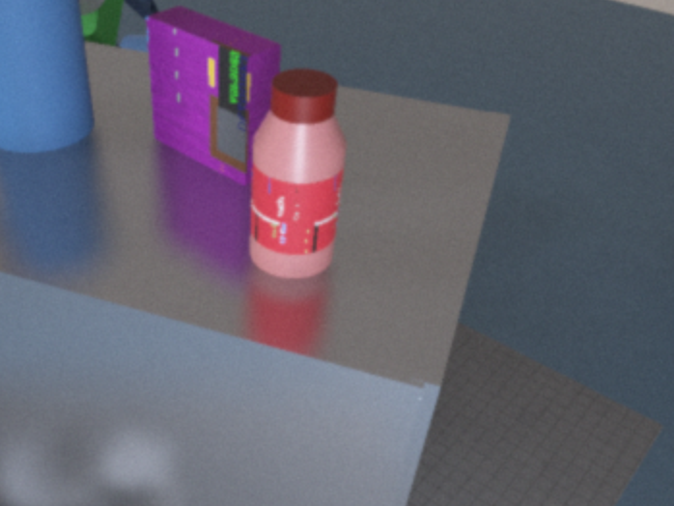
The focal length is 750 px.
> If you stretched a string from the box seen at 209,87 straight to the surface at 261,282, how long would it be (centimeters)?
about 12.7 centimetres
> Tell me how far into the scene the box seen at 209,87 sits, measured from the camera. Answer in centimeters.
about 43.7 centimetres
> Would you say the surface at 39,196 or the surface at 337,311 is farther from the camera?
the surface at 39,196
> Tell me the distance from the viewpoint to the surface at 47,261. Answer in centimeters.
about 38.1 centimetres
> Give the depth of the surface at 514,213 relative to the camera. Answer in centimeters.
about 282.8 centimetres
